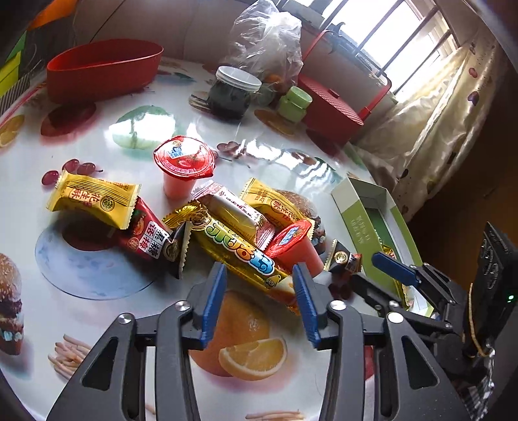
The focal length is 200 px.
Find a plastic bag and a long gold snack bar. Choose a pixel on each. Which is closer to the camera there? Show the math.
Plastic bag: pixel (277, 53), depth: about 27.8 cm
Long gold snack bar: pixel (218, 240), depth: about 13.4 cm
Comparison: 13.4 < 27.8
Closer: long gold snack bar
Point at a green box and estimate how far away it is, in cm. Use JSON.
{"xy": [382, 218], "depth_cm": 32.2}
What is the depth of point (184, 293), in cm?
12.4
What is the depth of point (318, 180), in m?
0.281
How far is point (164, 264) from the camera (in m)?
0.128
